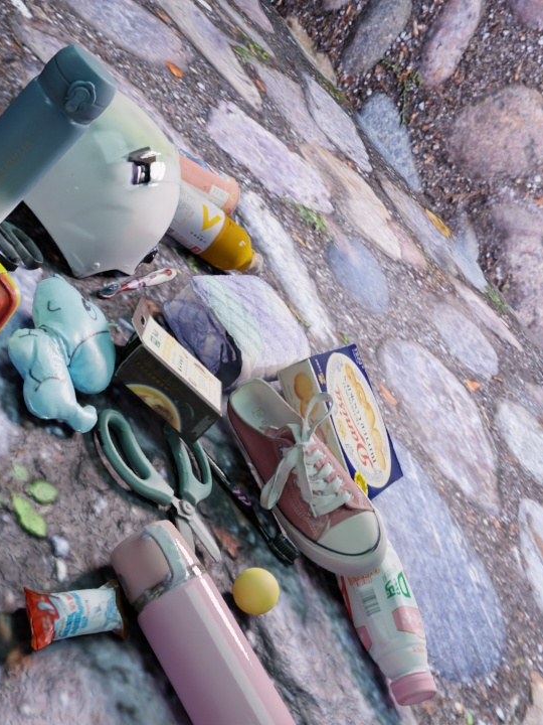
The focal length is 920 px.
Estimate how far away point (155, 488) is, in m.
0.828
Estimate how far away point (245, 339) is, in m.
1.050
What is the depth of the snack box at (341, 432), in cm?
110.1
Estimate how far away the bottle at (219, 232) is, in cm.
123.2
